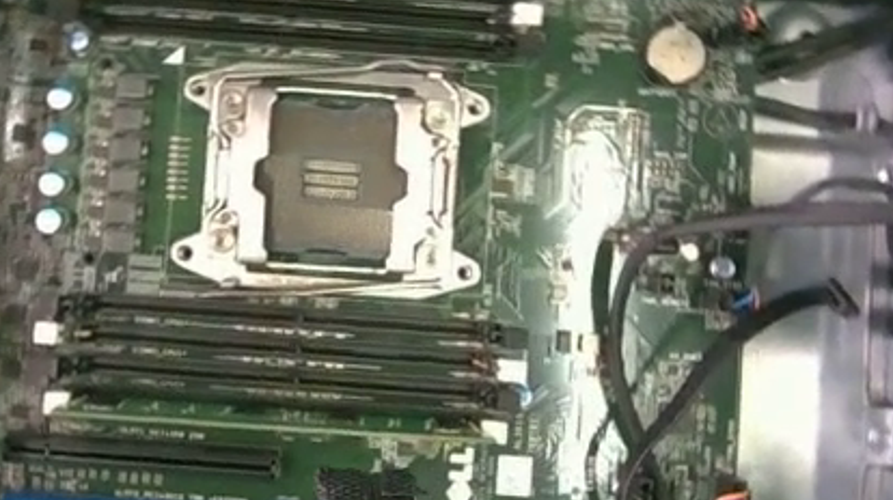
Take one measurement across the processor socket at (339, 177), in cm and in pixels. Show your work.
True size ≈ 8.3 cm
Edges: (206, 170), (453, 183)
Size in the image = √((453 - 206)² + (183 - 170)²) = 247 px
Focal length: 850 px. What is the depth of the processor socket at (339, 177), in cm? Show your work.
Depth = focal length × true size / size in the image = 850 × 8.3 / 247 = 28.6 cm
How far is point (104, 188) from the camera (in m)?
0.29
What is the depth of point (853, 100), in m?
0.31
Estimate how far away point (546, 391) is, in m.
0.29
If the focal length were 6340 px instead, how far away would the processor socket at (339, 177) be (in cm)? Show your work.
Depth = focal length × true size / size in the image = 6340 × 8.3 / 247 = 213.0 cm
